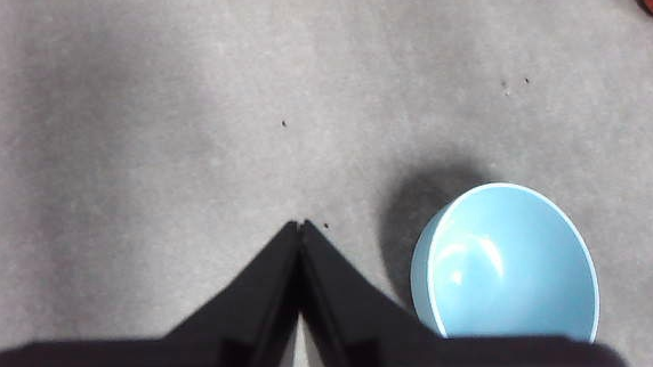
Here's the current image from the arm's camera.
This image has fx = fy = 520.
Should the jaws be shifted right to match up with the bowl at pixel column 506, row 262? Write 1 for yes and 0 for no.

1

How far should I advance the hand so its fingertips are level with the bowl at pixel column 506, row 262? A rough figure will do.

8 in

